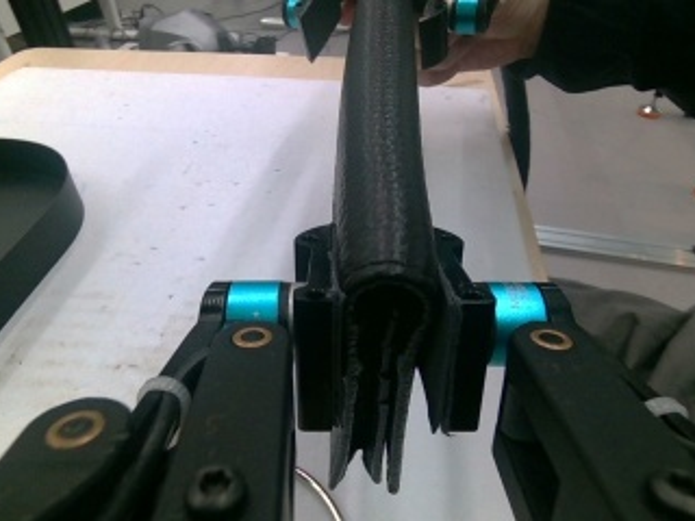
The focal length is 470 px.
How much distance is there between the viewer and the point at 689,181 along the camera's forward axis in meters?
1.524

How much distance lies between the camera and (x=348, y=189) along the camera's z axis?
0.327ft

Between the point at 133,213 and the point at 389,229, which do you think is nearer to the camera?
the point at 389,229

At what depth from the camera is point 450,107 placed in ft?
1.405

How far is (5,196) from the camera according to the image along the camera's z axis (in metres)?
0.326

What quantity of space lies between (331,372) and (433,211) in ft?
0.801

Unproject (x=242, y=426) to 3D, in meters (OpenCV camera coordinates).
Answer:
(-0.013, 0.020, 0.056)

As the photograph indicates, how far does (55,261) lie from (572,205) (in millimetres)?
1431

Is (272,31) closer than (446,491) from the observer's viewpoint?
No

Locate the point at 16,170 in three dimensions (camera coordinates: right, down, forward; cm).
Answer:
(-24.1, -6.6, 33.2)

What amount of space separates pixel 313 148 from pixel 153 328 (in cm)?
19.6

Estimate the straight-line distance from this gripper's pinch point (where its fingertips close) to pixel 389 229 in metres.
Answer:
0.028

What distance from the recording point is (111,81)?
47.3cm

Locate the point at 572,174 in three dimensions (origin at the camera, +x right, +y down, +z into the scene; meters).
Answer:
(0.728, -0.278, 1.547)

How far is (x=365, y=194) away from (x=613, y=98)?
2.267 metres

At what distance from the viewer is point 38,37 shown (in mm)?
1125

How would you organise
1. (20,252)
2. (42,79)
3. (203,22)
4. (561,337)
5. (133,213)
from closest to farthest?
(561,337) < (20,252) < (133,213) < (42,79) < (203,22)

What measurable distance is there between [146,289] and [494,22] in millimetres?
262

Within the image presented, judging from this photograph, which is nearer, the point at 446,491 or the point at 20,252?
the point at 446,491

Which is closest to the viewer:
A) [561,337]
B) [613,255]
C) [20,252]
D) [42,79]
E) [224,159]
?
[561,337]

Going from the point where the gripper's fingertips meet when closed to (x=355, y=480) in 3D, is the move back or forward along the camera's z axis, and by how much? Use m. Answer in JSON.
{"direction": "forward", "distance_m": 0.072}

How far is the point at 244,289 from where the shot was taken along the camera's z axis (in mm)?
89

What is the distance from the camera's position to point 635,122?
181.9 centimetres

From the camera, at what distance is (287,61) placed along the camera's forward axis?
1.705 feet

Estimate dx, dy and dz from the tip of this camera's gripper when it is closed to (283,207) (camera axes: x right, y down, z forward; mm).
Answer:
(-49, -43, 203)

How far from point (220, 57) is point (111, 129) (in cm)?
20.5

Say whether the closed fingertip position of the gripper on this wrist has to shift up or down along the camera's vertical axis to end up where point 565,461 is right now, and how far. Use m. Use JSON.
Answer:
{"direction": "down", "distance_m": 0.017}
